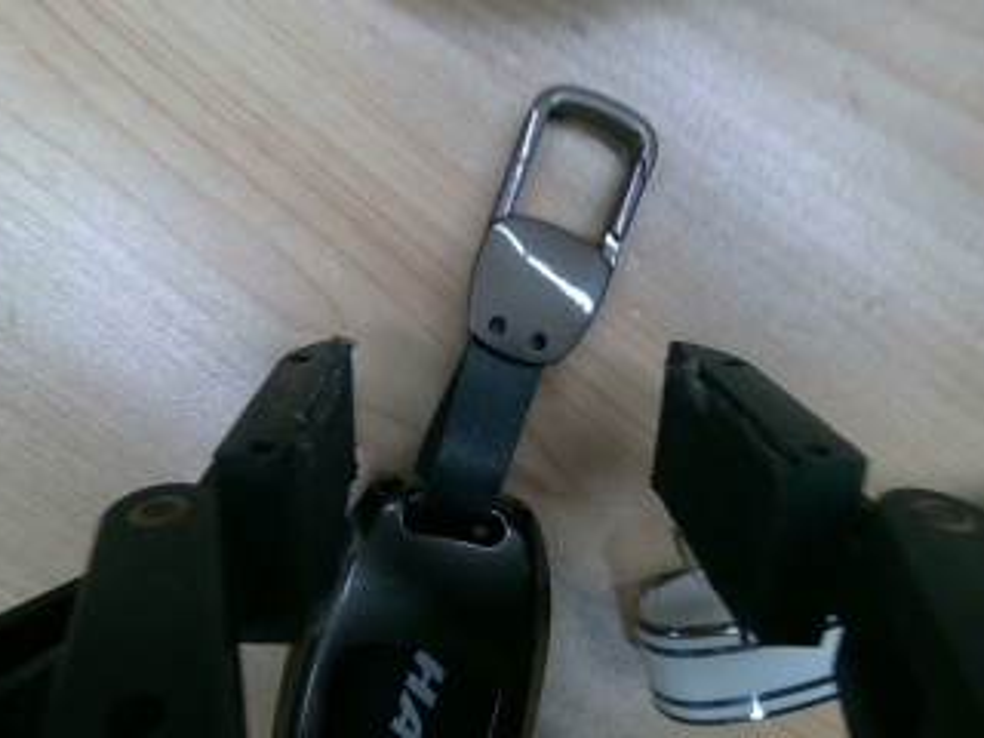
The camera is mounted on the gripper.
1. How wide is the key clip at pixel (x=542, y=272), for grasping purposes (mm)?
21 mm
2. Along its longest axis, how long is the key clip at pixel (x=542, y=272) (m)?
0.043 m
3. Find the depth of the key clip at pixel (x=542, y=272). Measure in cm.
10.1 cm
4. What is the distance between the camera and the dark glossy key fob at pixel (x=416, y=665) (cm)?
10.1 cm
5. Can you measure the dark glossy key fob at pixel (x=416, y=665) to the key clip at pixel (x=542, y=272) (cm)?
6.2 cm
